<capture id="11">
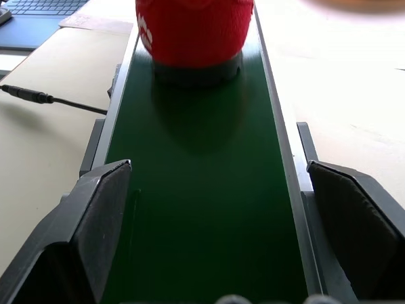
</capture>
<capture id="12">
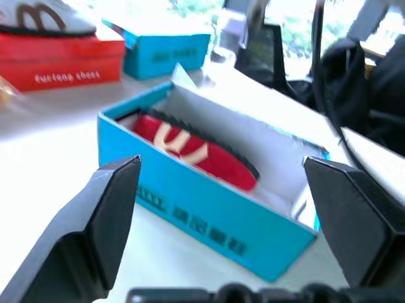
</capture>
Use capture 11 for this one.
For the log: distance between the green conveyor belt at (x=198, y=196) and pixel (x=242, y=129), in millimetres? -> 39mm
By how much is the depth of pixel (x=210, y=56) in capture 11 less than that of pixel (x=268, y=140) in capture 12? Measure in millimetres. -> 128mm
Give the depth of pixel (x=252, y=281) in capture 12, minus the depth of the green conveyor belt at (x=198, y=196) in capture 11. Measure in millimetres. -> 83mm
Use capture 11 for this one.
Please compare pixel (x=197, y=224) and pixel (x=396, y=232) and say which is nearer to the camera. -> pixel (x=396, y=232)
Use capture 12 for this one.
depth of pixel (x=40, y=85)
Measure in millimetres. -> 301mm
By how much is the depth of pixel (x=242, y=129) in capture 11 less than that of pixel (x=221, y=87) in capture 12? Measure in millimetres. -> 417mm
